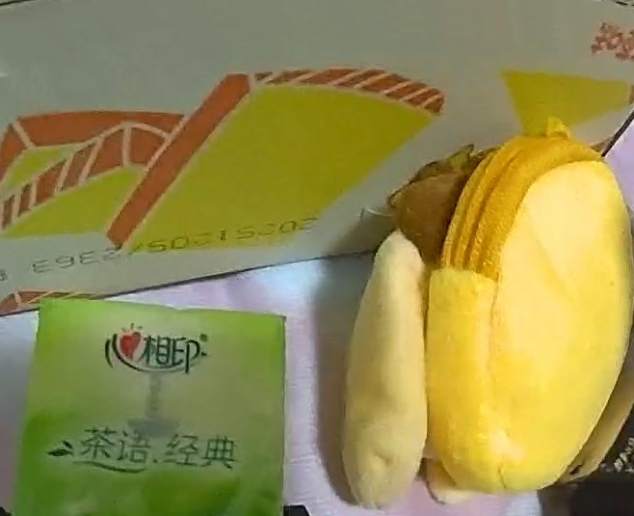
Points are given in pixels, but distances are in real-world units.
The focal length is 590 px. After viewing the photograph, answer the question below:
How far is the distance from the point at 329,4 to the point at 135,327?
0.071 m

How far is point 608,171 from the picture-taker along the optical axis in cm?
13.5

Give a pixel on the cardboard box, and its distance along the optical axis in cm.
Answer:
(54,59), 7.7 cm

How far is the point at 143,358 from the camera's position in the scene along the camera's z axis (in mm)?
110

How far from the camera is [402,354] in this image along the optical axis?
110 millimetres

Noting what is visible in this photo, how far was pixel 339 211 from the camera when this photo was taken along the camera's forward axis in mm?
142

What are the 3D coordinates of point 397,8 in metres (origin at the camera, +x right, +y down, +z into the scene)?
(0.016, -0.041, 0.093)

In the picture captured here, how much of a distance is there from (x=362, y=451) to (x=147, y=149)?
7.0cm

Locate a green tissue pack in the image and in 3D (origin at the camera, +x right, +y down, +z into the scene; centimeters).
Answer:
(145, 482), at (-2.9, 4.0, 9.7)

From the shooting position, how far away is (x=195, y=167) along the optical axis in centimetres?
11.1

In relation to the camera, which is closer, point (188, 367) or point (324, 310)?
point (188, 367)

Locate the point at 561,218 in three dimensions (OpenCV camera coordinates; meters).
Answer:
(0.052, -0.010, 0.119)

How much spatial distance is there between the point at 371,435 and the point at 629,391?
8.7 cm

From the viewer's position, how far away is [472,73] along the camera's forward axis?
114 millimetres

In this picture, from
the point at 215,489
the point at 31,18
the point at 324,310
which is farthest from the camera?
the point at 324,310

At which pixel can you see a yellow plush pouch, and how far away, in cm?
(508, 328), 10.4 cm

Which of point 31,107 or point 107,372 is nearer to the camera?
point 31,107

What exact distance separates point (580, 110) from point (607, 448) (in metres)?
0.083

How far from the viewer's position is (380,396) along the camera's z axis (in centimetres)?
11.2

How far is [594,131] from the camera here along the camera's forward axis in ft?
0.493
